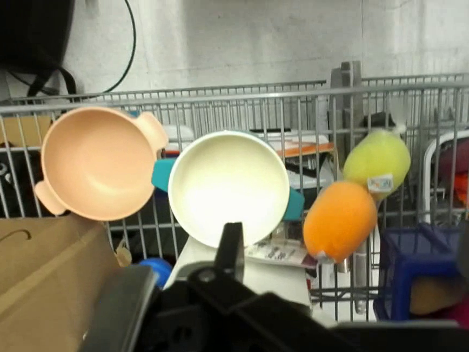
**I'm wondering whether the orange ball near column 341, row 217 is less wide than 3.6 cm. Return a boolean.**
False

